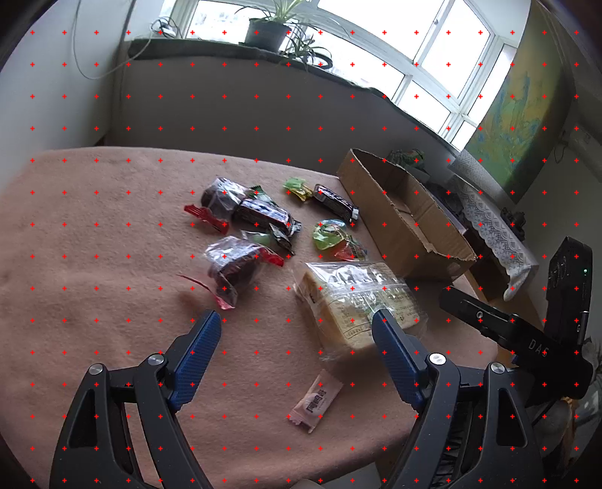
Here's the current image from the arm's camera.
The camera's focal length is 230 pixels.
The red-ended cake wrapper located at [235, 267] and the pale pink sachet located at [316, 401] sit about 11.8cm from each other.
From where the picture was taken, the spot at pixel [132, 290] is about 14.9cm away.
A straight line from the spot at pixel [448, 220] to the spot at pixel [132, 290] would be 46.4cm long.
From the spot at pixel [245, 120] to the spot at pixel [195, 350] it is 76.0cm.
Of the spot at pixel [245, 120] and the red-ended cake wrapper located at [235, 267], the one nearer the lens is the red-ended cake wrapper located at [235, 267].
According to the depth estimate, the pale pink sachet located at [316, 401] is 14.3cm from the camera.
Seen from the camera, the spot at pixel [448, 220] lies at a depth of 35.5cm.
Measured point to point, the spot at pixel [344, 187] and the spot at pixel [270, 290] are 27.5cm apart.
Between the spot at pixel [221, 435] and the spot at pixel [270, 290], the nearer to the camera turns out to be the spot at pixel [221, 435].
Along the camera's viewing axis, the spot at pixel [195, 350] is 8.2cm out.
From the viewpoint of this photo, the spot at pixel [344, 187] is 40.5cm away.
